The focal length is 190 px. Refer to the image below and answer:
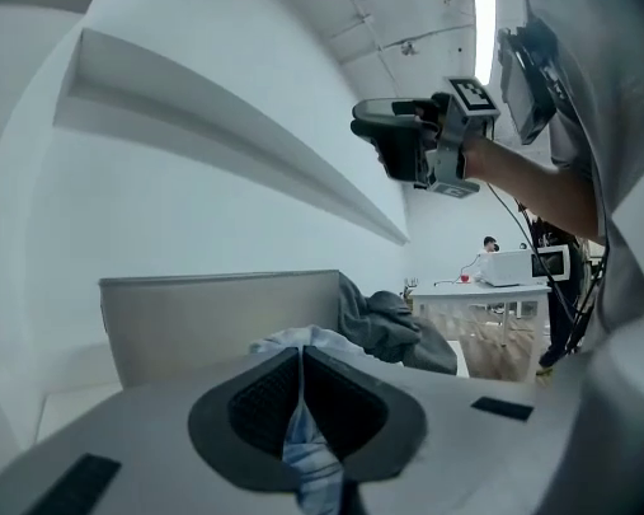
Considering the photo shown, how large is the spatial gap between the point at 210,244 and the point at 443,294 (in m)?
1.377

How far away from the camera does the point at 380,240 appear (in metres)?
2.244

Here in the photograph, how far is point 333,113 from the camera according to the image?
1004 millimetres

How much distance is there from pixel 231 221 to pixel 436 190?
0.523 metres

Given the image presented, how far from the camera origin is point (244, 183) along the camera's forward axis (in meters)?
0.587

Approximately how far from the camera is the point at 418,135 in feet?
0.739

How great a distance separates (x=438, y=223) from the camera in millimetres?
4017

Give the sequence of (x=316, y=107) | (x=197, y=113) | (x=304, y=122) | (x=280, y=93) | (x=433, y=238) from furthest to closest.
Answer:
1. (x=433, y=238)
2. (x=316, y=107)
3. (x=304, y=122)
4. (x=280, y=93)
5. (x=197, y=113)

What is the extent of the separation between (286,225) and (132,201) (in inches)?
21.55

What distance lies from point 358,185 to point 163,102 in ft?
3.588

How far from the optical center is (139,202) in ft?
1.000

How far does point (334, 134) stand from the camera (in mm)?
956

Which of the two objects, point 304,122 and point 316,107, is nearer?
point 304,122

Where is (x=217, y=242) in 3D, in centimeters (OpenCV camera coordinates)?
(-29.2, -4.3, 48.8)

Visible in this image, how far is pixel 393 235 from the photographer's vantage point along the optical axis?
3.066 m

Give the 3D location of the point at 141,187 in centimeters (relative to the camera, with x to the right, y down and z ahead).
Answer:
(-40.5, -16.2, 30.8)

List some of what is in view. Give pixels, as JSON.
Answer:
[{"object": "basket", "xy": [205, 313]}, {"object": "cloth", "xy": [313, 468]}]

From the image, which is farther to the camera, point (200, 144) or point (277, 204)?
point (277, 204)
